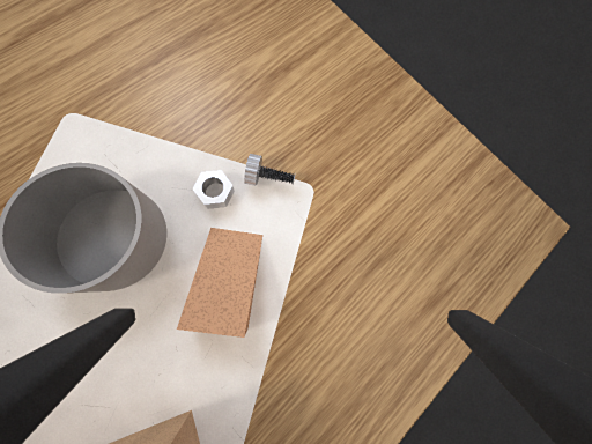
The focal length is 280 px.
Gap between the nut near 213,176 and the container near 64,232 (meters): 0.03 m
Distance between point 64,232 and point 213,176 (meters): 0.12 m
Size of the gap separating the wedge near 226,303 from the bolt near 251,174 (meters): 0.04 m
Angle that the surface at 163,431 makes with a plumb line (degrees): 0 degrees
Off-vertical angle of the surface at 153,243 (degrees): 0 degrees
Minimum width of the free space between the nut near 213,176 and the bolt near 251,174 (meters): 0.01 m
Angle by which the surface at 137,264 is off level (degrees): 90 degrees
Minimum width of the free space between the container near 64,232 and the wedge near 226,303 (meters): 0.03 m
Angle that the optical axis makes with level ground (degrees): 76 degrees
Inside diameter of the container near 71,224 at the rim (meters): 0.07 m
